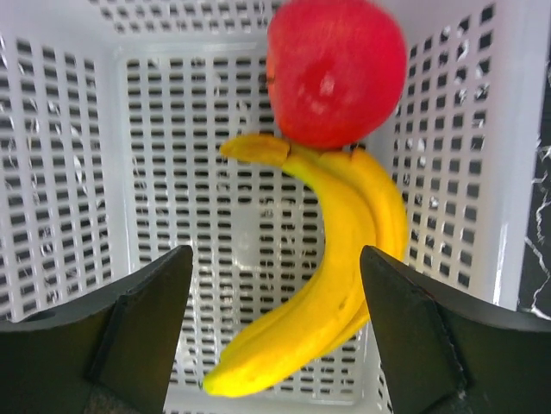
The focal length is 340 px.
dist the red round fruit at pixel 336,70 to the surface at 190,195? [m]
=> ~0.142 meters
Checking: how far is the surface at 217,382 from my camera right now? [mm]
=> ~202 millimeters
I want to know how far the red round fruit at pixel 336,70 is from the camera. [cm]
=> ~15.4 centimeters
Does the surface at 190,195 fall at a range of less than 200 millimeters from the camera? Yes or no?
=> No
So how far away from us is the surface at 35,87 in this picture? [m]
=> ~0.188 meters
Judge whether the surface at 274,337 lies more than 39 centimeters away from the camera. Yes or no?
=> No
